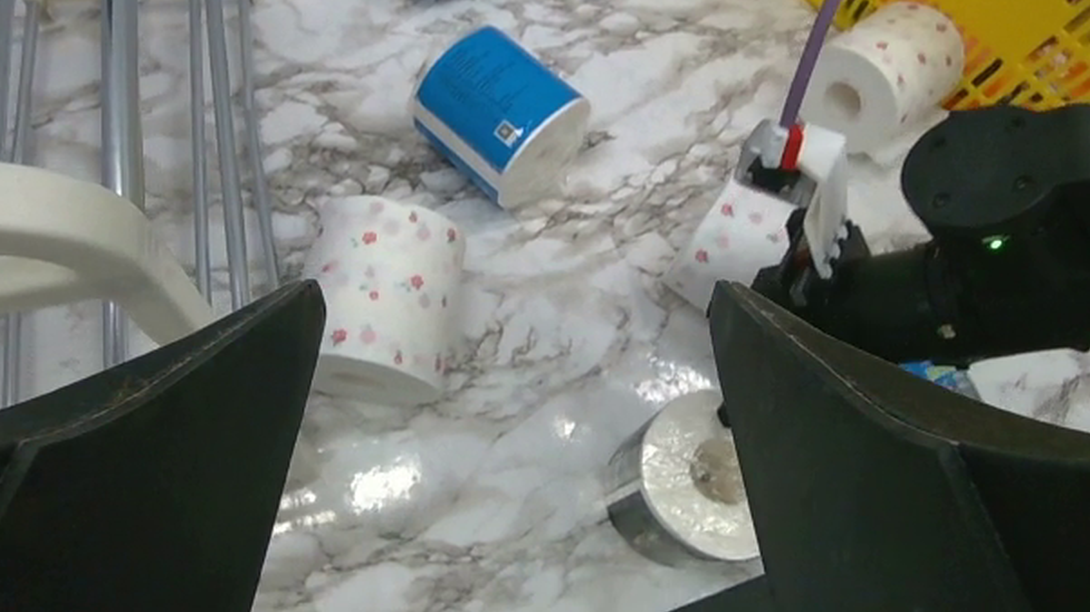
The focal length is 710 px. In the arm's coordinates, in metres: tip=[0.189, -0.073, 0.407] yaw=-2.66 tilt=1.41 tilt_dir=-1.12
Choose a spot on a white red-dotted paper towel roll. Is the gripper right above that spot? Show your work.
White red-dotted paper towel roll: pixel (384, 259)
Spot straight below the gripper: (448, 524)
Gap right in the image ≈ -0.054 m
Gap up in the image ≈ 0.145 m
Image right, in the arm's axes = (cos(yaw), sin(yaw)) = (cos(-2.66), sin(-2.66)) = (-0.886, -0.463)
Image up, in the arm's axes = (-sin(yaw), cos(yaw)) = (0.463, -0.886)
Move = gap right * image right + gap up * image up = -0.054 * (-0.886, -0.463) + 0.145 * (0.463, -0.886) = (0.115, -0.103) m
Goal = tip + move = (0.189, -0.073) + (0.115, -0.103) = (0.304, -0.176) m
Length of the move = sqrt(0.115^2 + (-0.103)^2) = 0.154 m
Lined up (within 0.02 m)? 0.154 >= 0.02, so no
